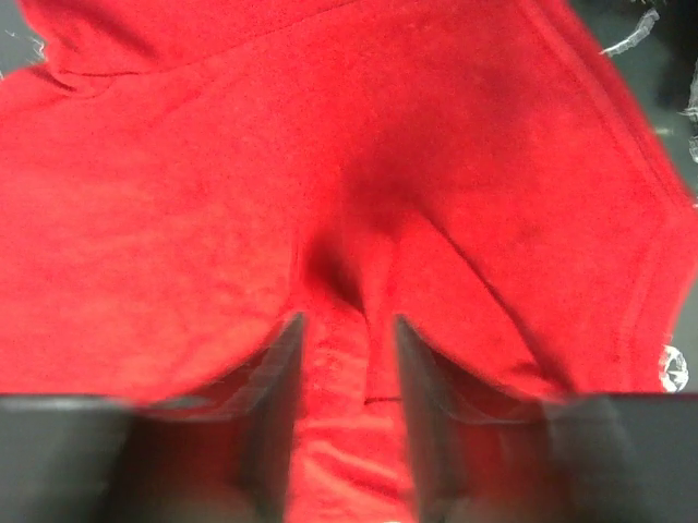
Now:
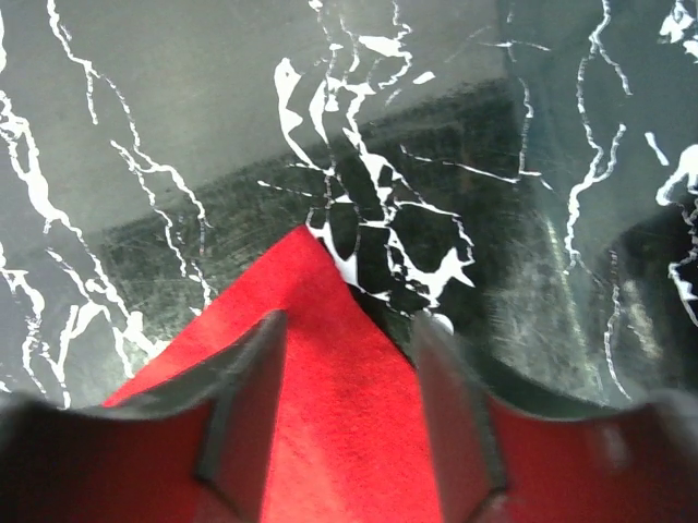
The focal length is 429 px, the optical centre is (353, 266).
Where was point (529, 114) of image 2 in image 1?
out of view
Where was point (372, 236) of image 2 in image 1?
out of view
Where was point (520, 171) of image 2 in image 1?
out of view
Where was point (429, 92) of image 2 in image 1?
out of view
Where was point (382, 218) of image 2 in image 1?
out of view
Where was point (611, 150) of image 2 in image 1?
out of view
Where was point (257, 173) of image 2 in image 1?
out of view
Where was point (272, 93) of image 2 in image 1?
out of view
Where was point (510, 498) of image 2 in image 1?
on the gripper
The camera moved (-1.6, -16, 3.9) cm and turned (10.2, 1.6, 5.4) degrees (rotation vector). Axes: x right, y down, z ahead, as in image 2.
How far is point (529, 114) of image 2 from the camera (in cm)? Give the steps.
Match in image 1: out of view, so can't triangulate
Estimated depth ~ 13.1 cm
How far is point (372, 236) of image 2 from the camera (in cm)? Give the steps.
Match in image 1: out of view, so can't triangulate
Estimated depth ~ 14.8 cm
